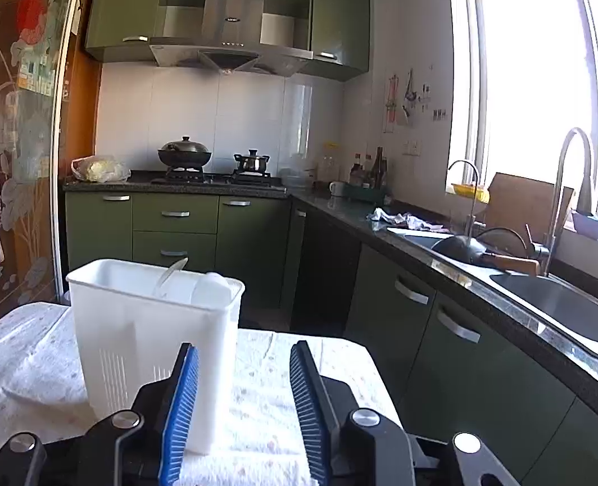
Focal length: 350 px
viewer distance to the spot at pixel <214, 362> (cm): 23.7
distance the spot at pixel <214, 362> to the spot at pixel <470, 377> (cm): 53.9
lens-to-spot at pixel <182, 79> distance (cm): 209.6
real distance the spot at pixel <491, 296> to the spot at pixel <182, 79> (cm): 225.3
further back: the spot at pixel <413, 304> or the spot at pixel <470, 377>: spot at pixel <413, 304>
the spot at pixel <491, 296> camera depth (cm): 56.8
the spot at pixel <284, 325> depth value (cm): 195.6
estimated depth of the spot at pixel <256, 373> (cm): 40.3
